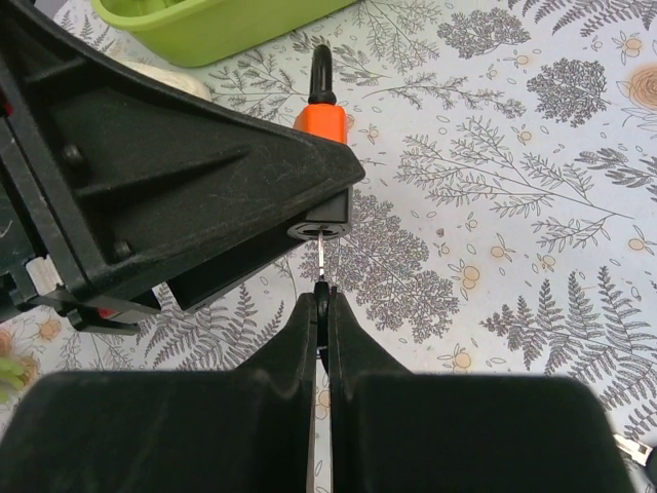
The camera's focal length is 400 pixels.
please estimate depth for point x=515, y=156
(in meters) Approximately 0.303 m.
Are the camera and point x=614, y=178 separated by more than 0.56 m? (Y/N) N.
What distance separates point x=335, y=133 from the camera in meters? Approximately 0.135 m.
